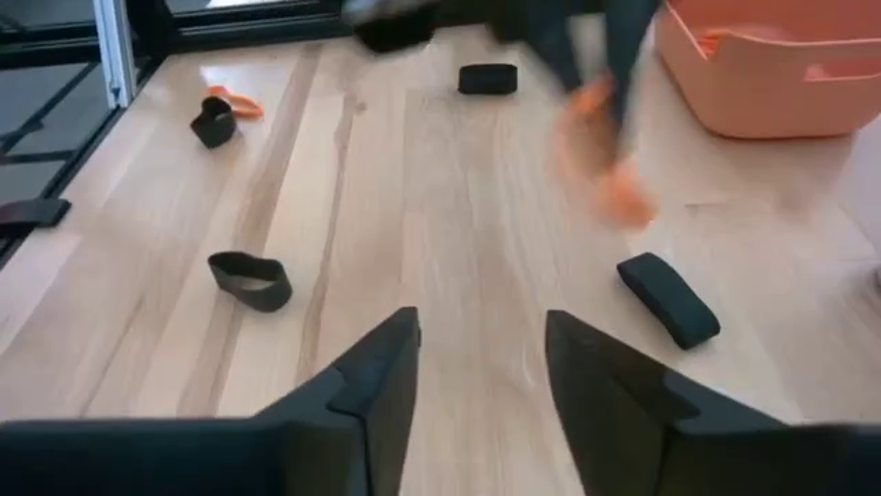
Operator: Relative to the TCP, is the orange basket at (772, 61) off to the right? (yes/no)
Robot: Yes
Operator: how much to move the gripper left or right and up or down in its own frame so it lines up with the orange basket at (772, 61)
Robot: Right by 7.7 in / up by 2.7 in
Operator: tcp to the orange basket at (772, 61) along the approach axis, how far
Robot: 8.1 in
